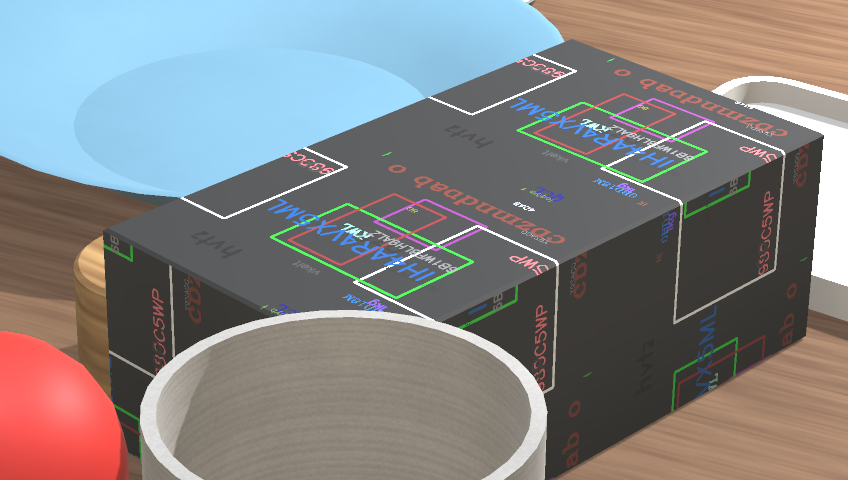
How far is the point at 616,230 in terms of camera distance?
60.9cm

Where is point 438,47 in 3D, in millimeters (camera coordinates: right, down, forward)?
(5, -62, 831)

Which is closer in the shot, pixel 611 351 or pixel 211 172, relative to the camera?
pixel 611 351

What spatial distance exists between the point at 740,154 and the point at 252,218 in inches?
4.93

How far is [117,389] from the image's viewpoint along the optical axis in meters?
0.62

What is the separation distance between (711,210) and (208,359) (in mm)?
166

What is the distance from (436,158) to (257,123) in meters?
0.16

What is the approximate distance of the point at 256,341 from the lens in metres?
0.52

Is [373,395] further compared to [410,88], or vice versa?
[410,88]

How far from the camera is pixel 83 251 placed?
659mm

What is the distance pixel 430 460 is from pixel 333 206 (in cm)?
10.1

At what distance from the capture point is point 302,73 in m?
0.83

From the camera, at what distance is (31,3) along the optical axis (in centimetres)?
83.1

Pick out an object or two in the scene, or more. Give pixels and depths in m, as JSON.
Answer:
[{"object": "plate", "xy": [228, 79], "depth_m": 0.822}]

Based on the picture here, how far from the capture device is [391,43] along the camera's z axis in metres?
0.84

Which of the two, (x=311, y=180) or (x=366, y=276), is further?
(x=311, y=180)

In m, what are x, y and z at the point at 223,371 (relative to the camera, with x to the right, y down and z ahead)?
(-0.040, 0.026, 0.520)

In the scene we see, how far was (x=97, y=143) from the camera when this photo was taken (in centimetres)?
77.9
